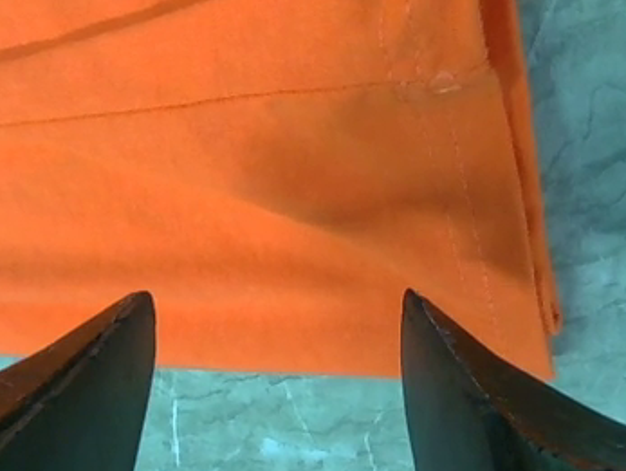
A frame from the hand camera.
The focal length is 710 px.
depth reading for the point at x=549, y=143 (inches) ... 6.3
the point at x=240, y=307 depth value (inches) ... 8.2
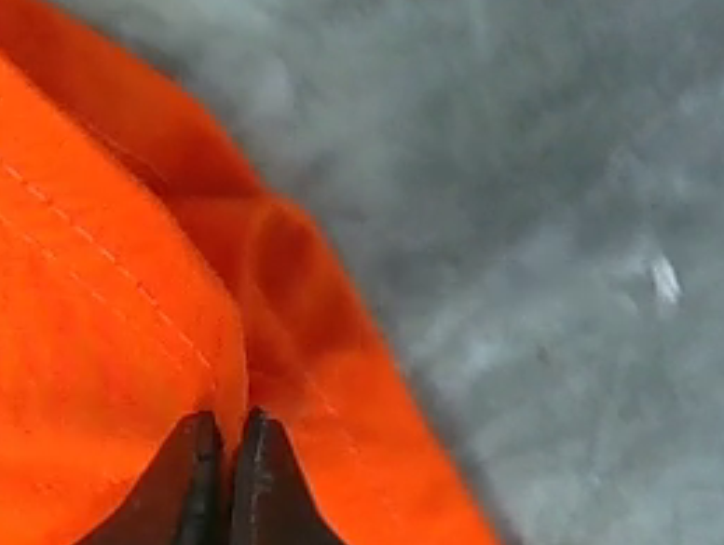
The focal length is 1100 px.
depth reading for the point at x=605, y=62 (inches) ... 6.1
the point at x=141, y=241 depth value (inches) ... 5.9
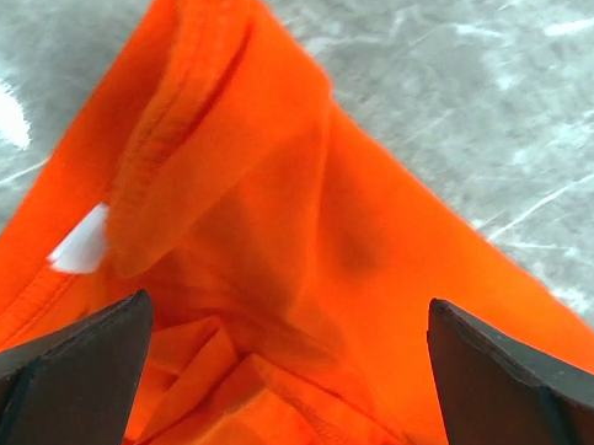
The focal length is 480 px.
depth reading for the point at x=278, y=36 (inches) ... 5.6
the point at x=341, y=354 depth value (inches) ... 8.4
